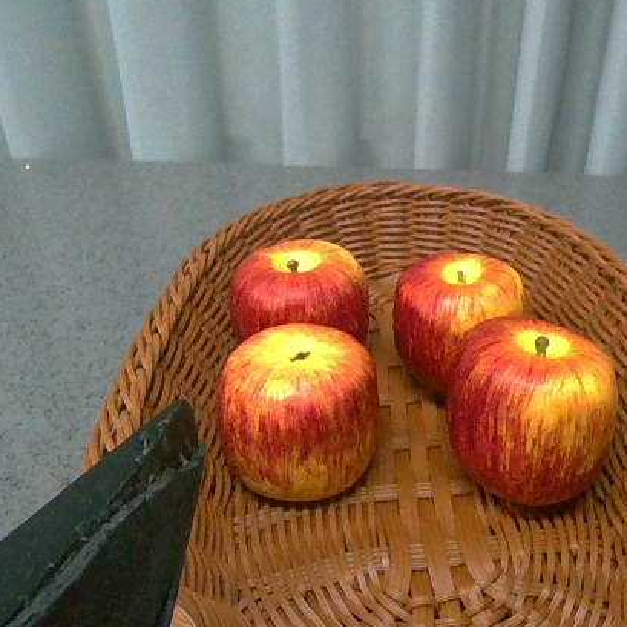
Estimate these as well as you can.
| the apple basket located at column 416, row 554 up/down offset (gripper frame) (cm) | down 14.1 |
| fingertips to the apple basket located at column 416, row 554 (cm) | 15.9 |
